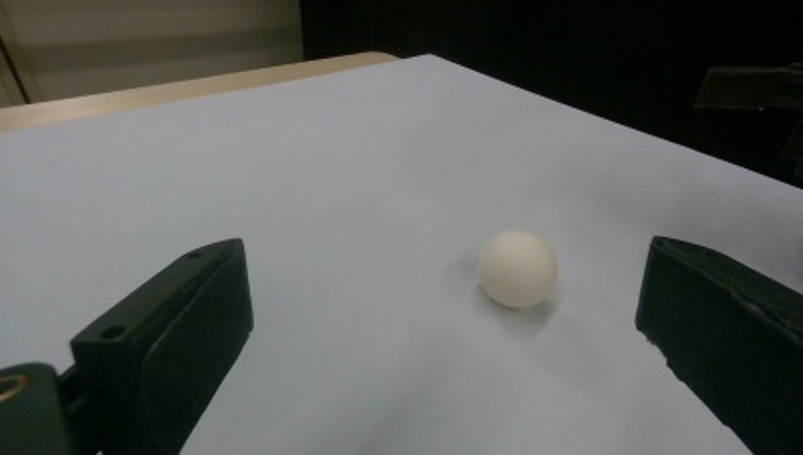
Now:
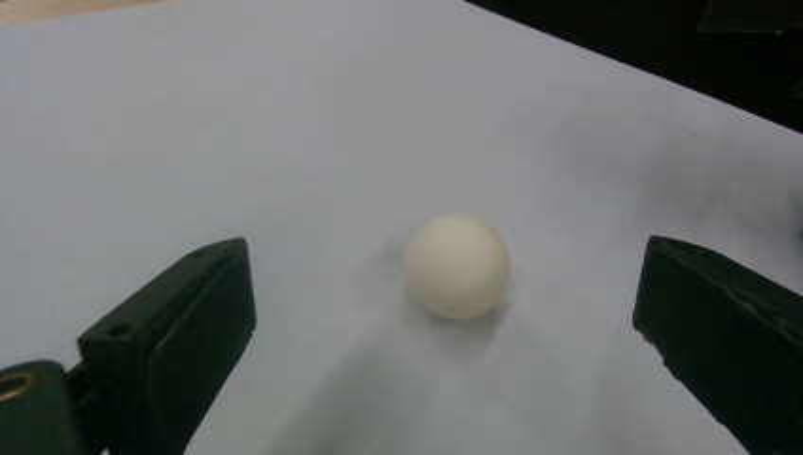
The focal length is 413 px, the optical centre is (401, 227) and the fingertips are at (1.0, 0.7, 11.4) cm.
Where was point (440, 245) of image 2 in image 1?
[505, 249]
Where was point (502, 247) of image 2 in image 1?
[553, 256]
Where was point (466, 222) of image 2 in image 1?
[526, 235]
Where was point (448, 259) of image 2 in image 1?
[513, 258]
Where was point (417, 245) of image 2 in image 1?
[488, 250]
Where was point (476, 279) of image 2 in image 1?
[533, 273]
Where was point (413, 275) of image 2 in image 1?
[484, 273]
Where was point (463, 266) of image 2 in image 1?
[523, 263]
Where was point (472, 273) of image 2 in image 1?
[530, 269]
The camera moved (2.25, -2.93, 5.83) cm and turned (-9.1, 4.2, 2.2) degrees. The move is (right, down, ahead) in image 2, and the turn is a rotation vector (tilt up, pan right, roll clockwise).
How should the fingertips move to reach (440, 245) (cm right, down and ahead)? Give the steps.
In image 1: (505, 249)
Lens distortion: small
Without the rotation = (505, 249) rotated by (9.1, -4.2, -2.2) degrees = (473, 180)
Disparity in y = 180 - 245 = -65 px
Pixels from centre = 180 - 227 = -47 px
Depth = (focal length * move down - pixels from centre * move ahead) / disparity = (413 * (-2.93) - (-47) * 5.83) / (-65) = (-1210.09 - (-274.01)) / (-65) = -936.08 / (-65) = 14.4 cm
Right of the camera = (x - centre x) * depth / focal length = (440 - 401) * 14.4 / 413 = 1.4 cm
Down from the camera = (y - centre y) * depth / focal length = (245 - 227) * 14.4 / 413 = 0.6 cm
From the fingertips = (right, down, depth) - fingertips = (1.4, 0.6, 14.4) - (1.0, 0.7, 11.4) = (0.4, -0.1, 3.0) cm
Is that point where the fingertips would close? no
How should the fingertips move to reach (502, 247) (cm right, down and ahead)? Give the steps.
In image 1: (553, 256)
Lens distortion: small
Without the rotation = (553, 256) rotated by (9.1, -4.2, -2.2) degrees = (519, 185)
Disparity in y = 185 - 247 = -62 px
Pixels from centre = 185 - 227 = -42 px
Depth = (focal length * move down - pixels from centre * move ahead) / disparity = (413 * (-2.93) - (-42) * 5.83) / (-62) = (-1210.09 - (-244.86)) / (-62) = -965.23 / (-62) = 15.6 cm
Right of the camera = (x - centre x) * depth / focal length = (502 - 401) * 15.6 / 413 = 3.8 cm
Down from the camera = (y - centre y) * depth / focal length = (247 - 227) * 15.6 / 413 = 0.8 cm
From the fingertips = (right, down, depth) - fingertips = (3.8, 0.8, 15.6) - (1.0, 0.7, 11.4) = (2.8, 0.1, 4.2) cm
Is that point where the fingertips would close? no
